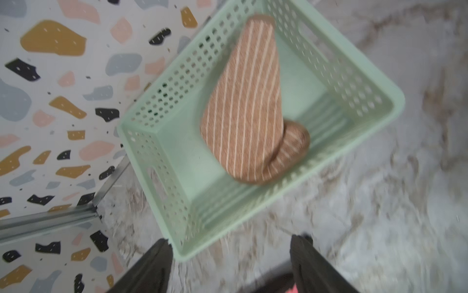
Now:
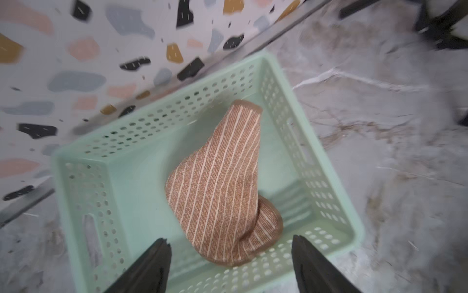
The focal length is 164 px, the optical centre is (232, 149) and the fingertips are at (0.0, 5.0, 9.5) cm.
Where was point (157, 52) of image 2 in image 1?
[174, 20]
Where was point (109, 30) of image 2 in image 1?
[135, 7]
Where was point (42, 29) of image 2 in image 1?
[93, 20]
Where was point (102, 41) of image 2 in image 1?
[132, 20]
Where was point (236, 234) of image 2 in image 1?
[265, 155]
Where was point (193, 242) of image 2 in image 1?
[227, 170]
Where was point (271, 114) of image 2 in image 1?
[284, 37]
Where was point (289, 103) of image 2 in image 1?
[297, 5]
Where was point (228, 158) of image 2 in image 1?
[246, 81]
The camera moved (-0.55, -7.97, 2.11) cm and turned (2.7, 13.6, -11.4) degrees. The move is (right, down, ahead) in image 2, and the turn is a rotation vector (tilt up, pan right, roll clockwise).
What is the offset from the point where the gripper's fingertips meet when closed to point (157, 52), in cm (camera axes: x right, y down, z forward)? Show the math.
Match in image 1: (174, 20)
Lens distortion: small, but non-square pixels can throw off triangulation
Depth ≈ 24.4 cm
Right of the camera ≈ -11.1 cm
Down from the camera ≈ -13.6 cm
From the fingertips = (right, down, depth) - fingertips = (-11.1, -13.6, 24.4) - (0.0, 5.0, 9.5) = (-11.1, -18.6, 14.9) cm
If I closed now, would that point be between the fingertips? no
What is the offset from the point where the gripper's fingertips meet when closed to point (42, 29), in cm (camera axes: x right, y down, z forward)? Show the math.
Match in image 1: (93, 20)
Lens distortion: small
With the camera's turn undone = (93, 20) rotated by (-2.7, -13.6, 11.4) degrees = (55, -32)
Shift in y = -32 - 29 = -61 px
Pixels from centre = -32 - 149 = -181 px
Depth = (focal length × move down - pixels from centre × move ahead) / shift = (164 × (-7.97) - (-181) × 2.11) / (-61) = (-1307.08 - (-381.91)) / (-61) = -925.17 / (-61) = 15.2 cm
Right of the camera ≈ -17.7 cm
Down from the camera ≈ -10.5 cm
From the fingertips = (right, down, depth) - fingertips = (-17.7, -10.5, 15.2) - (0.0, 5.0, 9.5) = (-17.7, -15.5, 5.7) cm
If I closed now, would that point be between the fingertips? no
